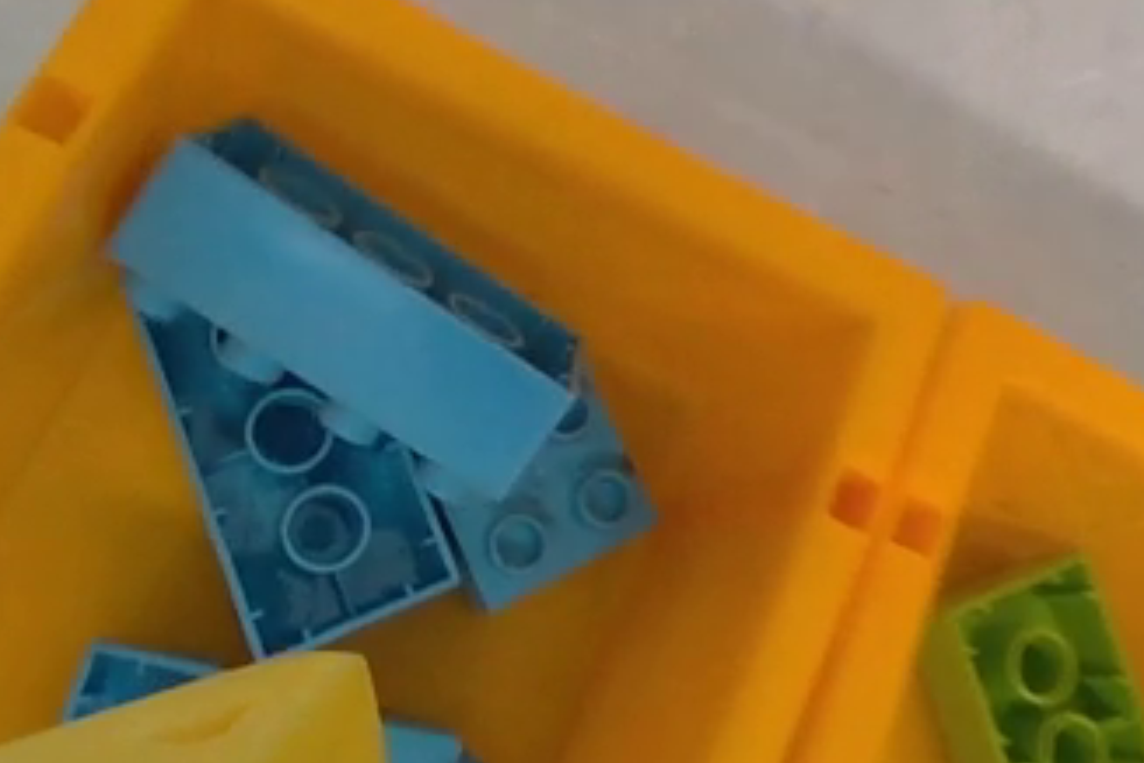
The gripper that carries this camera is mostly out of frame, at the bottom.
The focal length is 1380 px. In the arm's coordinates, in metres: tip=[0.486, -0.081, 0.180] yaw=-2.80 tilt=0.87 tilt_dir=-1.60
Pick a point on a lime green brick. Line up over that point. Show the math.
Lime green brick: pixel (1037, 701)
Going straight down, the gripper lands at: (444, 708)
Gap right in the image ≈ 0.105 m
Gap up in the image ≈ 0.000 m
Image right, in the arm's axes = (cos(yaw), sin(yaw)) = (cos(-2.80), sin(-2.80)) = (-0.942, -0.335)
Image up, in the arm's axes = (-sin(yaw), cos(yaw)) = (0.335, -0.942)
Move = gap right · image right + gap up · image up = 0.105 · (-0.942, -0.335) + 0.000 · (0.335, -0.942) = (-0.099, -0.035) m
New position = tip + move = (0.486, -0.081) + (-0.099, -0.035) = (0.387, -0.116) m
Length of the move = √((-0.099)² + (-0.035)²) = 0.105 m
Lined up already (within 0.02 m)? 0.105 ≥ 0.02, so no
